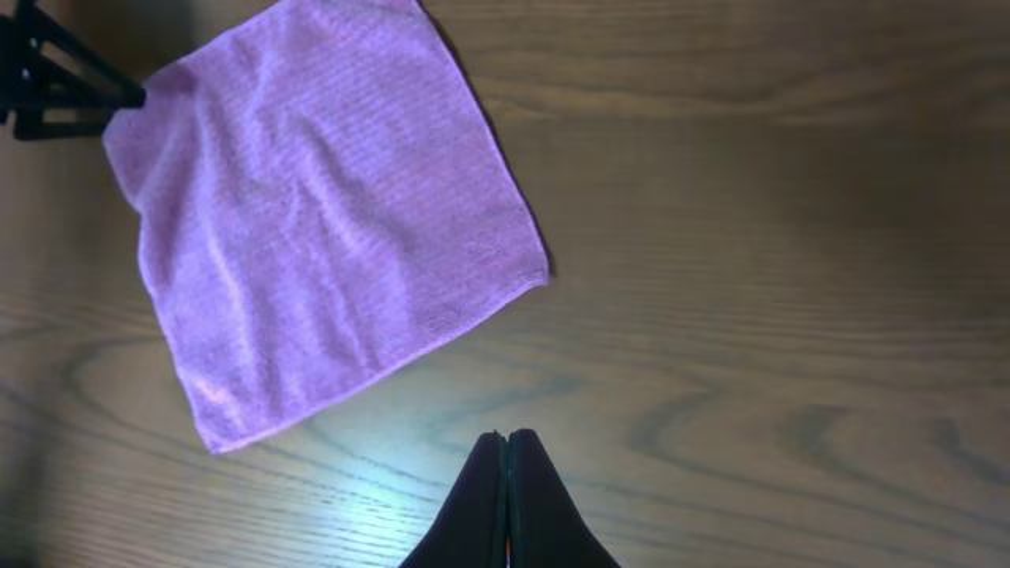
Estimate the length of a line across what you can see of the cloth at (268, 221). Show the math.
Physical size ~ 29.1 cm
Edges: (145, 281), (482, 118)
Size in pixels = sqrt((482 - 145)**2 + (281 - 118)**2) = 374 px
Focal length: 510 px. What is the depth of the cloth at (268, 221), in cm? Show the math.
Distance = focal length * physical size / size in pixels = 510 * 29.1 / 374 = 39.7 cm
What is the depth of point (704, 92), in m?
0.345
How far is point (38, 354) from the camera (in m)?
0.408
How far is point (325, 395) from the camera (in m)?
0.363
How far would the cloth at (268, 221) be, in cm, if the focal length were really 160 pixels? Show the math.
Distance = focal length * physical size / size in pixels = 160 * 29.1 / 374 = 12.4 cm
